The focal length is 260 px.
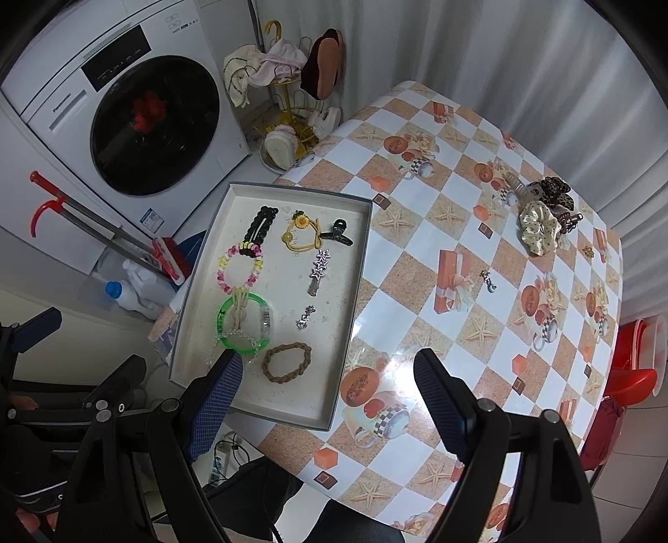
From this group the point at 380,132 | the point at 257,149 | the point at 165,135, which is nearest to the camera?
the point at 380,132

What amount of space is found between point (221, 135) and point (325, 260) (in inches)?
34.30

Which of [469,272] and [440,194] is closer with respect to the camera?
[469,272]

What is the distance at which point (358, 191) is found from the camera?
0.369 meters

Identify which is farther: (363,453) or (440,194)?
(440,194)

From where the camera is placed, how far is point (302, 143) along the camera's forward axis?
970mm

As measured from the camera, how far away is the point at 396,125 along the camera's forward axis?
41.4 centimetres

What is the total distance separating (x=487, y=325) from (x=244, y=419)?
351 millimetres

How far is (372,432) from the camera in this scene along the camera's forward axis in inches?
10.94

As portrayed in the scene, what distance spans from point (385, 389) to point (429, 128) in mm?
478

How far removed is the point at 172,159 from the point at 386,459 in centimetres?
101.7

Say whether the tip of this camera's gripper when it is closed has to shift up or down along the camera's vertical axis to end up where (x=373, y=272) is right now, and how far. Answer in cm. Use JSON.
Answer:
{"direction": "up", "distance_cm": 5.2}

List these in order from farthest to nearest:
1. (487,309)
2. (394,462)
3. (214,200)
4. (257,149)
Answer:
(257,149) > (214,200) > (487,309) > (394,462)

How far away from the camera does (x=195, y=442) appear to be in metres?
0.066

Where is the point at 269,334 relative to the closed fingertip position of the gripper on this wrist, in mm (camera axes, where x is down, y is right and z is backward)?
(25, -73, -179)

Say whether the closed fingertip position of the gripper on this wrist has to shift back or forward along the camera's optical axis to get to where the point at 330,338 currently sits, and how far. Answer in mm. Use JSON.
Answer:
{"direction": "forward", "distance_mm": 180}

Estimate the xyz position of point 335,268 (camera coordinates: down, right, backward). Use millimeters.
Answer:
(-21, 10, -333)

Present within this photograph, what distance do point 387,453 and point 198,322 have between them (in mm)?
303

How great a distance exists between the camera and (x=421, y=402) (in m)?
0.287

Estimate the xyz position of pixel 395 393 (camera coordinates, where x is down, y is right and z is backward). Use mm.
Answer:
(135, 85, -291)

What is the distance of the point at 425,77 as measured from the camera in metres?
0.561

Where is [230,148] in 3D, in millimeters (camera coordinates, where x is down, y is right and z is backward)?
(-590, -419, -939)

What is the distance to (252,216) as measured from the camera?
0.356 m

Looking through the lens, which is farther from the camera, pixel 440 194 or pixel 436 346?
pixel 440 194

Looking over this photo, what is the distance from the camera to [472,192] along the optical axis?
1.220ft

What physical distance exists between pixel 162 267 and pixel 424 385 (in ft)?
3.114

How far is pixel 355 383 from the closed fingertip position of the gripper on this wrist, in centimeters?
19.1
